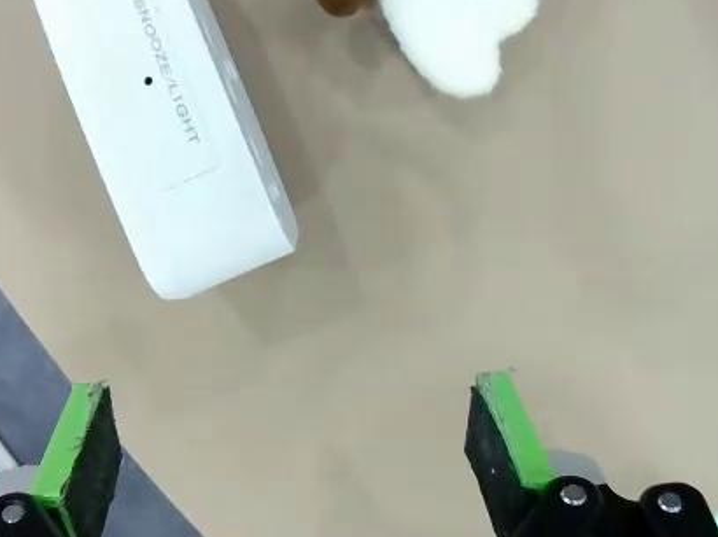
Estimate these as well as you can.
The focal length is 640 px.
* **camera depth of the spot at (349,441):** 281 millimeters.
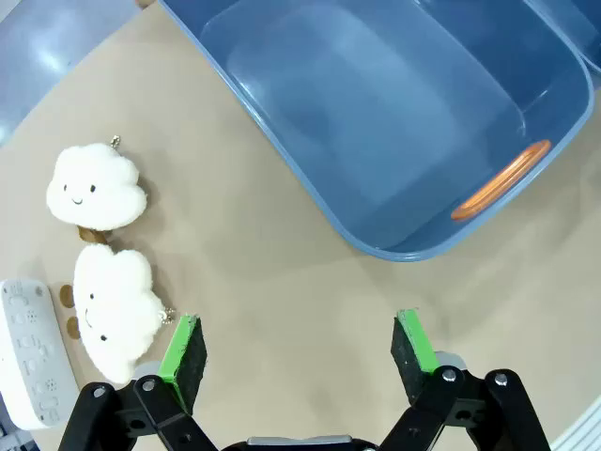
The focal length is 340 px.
* **camera depth of the spot at (467,344):** 222 millimeters.
